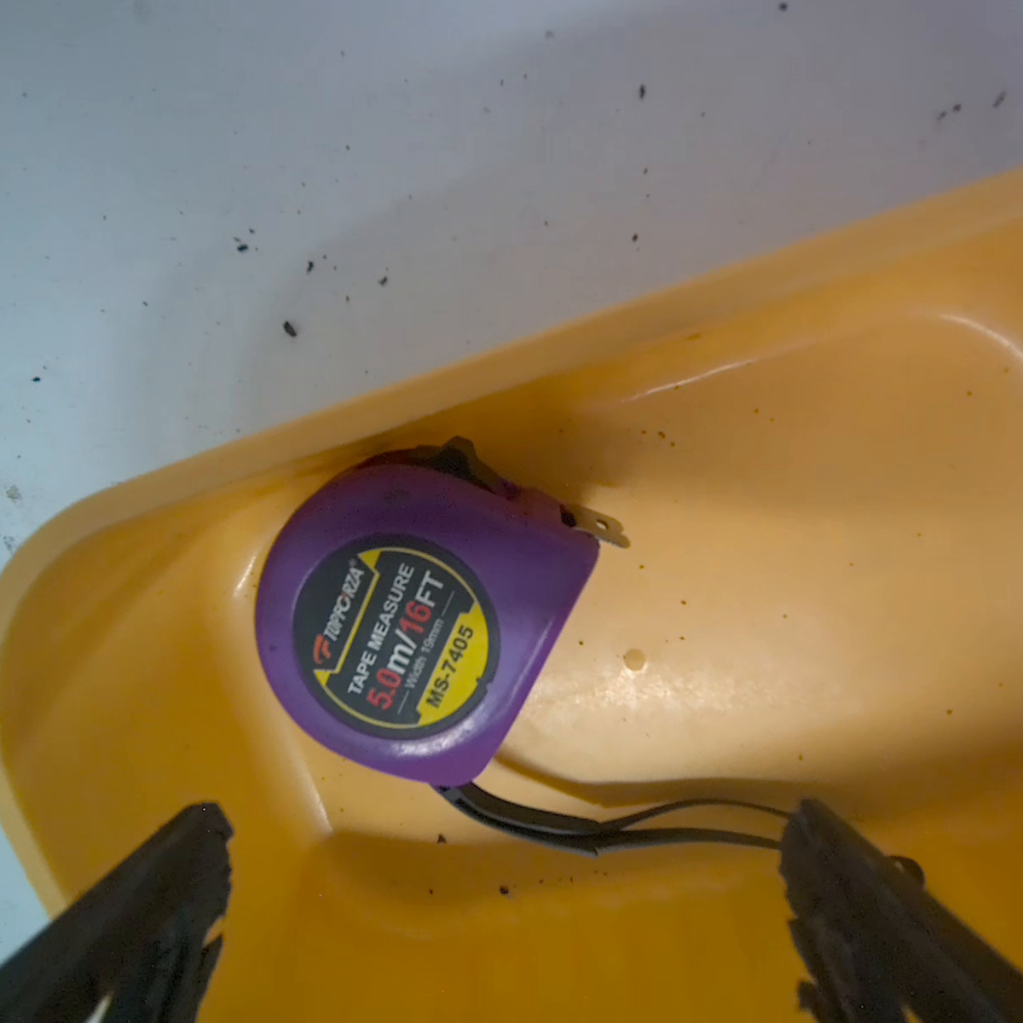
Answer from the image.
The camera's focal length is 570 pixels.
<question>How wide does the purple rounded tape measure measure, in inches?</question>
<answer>approximately 2.4 in</answer>
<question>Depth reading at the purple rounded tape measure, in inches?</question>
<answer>approximately 4.8 in</answer>
